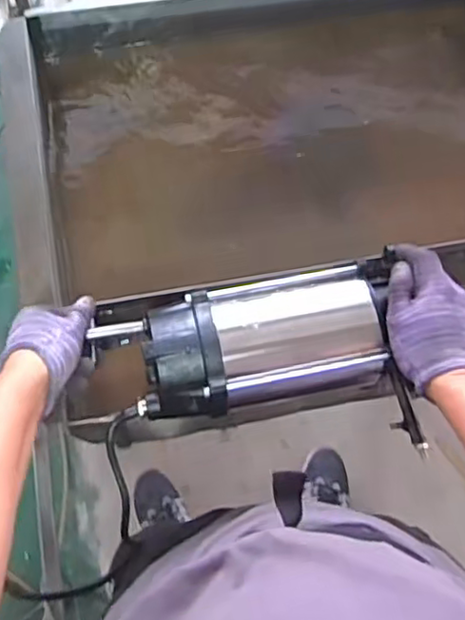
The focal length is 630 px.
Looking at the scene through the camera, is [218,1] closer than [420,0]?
Yes

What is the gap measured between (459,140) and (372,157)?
0.455 ft

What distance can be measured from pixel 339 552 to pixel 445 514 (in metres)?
1.00

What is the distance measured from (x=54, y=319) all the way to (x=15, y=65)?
1.264 ft

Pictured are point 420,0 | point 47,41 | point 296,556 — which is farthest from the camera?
point 420,0

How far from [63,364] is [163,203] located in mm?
387

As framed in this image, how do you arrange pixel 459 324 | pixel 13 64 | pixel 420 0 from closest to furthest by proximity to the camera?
pixel 459 324 < pixel 13 64 < pixel 420 0

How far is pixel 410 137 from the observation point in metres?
0.94

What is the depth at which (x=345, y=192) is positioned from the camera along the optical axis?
38.53 inches

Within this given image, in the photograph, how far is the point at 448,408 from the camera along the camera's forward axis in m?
0.58

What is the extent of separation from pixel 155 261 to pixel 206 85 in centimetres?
28.3

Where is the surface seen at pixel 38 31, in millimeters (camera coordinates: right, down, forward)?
(-285, -409, 858)

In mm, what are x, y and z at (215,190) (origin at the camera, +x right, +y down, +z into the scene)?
(-26, -186, 947)

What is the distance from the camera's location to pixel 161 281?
958 millimetres

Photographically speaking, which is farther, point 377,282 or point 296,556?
point 377,282

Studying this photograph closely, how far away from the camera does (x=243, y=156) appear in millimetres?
933

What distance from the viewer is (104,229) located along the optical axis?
0.89 metres

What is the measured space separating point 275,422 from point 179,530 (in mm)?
896

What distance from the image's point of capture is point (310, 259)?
102.1 cm

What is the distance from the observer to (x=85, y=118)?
905 mm

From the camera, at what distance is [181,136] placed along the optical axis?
0.89 meters

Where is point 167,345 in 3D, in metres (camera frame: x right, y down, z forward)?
(-0.064, 0.032, 0.623)

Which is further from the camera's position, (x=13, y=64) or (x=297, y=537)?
(x=13, y=64)
